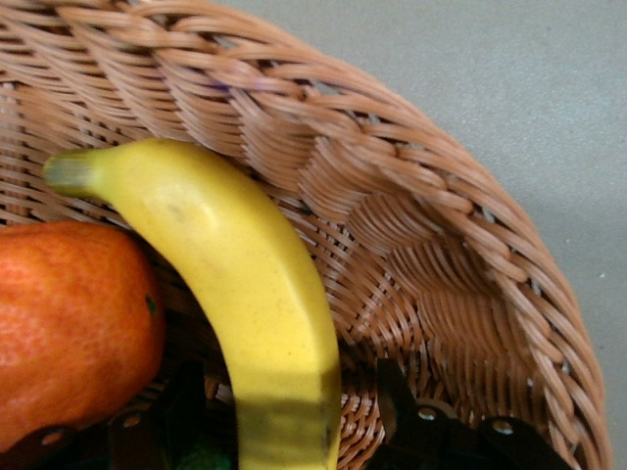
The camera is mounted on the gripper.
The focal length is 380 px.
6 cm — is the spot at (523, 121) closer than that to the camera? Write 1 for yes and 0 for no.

0

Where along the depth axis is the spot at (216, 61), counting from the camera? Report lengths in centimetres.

8.4

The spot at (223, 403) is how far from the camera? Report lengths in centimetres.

16.0

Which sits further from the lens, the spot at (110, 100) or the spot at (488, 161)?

spot at (488, 161)

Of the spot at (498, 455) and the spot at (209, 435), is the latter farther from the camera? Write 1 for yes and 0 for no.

1

